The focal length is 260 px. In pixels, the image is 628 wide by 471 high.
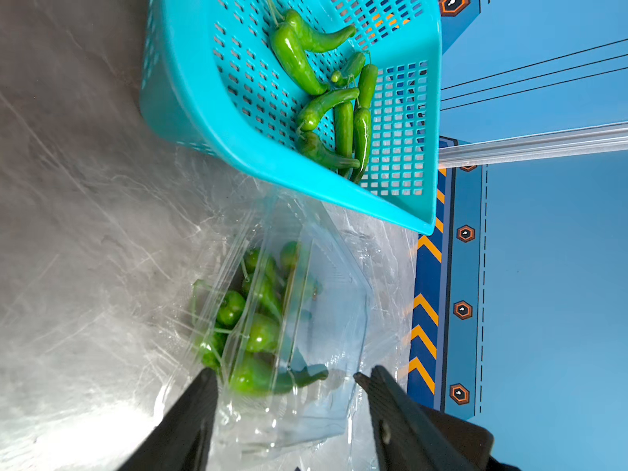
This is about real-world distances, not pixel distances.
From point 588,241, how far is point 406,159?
58.6 centimetres

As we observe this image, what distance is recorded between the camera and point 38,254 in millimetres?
111

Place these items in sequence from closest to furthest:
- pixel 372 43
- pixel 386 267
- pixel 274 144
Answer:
pixel 274 144, pixel 372 43, pixel 386 267

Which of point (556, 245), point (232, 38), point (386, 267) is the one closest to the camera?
point (232, 38)

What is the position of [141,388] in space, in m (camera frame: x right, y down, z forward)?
(-0.102, 0.084, 0.150)

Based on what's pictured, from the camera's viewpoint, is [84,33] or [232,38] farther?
[232,38]

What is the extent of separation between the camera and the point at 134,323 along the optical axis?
5.74 inches

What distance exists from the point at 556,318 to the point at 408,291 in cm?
32.7

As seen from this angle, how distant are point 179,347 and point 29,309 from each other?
8.1 centimetres

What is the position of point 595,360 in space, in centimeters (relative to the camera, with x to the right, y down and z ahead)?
(59.3, 24.7, 60.4)

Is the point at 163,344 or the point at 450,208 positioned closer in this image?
the point at 163,344

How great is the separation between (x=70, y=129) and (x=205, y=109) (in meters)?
0.11

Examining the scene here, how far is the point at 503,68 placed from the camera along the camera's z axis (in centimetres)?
52.1

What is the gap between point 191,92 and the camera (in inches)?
2.45

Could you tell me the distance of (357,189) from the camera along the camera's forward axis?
0.471 feet

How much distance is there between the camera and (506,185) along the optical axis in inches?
29.37

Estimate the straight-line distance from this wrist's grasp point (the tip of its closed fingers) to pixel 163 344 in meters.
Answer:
0.11

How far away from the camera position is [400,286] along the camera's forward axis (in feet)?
1.97

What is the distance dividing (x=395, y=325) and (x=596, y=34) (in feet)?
1.84

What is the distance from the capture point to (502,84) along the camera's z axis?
0.56m

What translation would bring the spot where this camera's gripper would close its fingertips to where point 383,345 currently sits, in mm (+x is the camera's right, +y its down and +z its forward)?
(139, 149, 425)

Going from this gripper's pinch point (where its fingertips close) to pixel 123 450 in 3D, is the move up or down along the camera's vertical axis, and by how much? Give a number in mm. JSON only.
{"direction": "down", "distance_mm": 65}

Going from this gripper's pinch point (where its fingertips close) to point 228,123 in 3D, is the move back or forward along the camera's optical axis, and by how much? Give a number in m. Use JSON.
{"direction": "back", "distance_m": 0.025}

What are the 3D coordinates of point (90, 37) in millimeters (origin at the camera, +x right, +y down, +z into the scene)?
(-113, -93, 123)

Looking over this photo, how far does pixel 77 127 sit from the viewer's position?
121mm

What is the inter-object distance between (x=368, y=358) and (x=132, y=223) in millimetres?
419

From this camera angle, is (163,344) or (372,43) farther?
(372,43)
